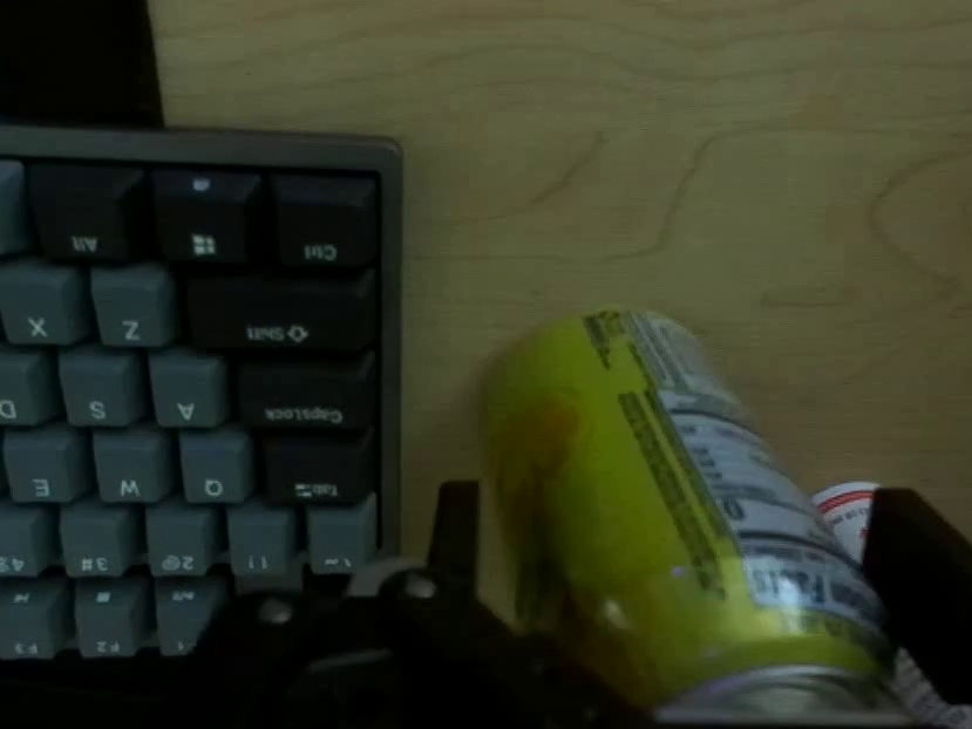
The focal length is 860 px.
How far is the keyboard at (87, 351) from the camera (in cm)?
21.2
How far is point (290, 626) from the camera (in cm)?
10.8
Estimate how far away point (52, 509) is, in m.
0.210
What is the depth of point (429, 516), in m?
0.257
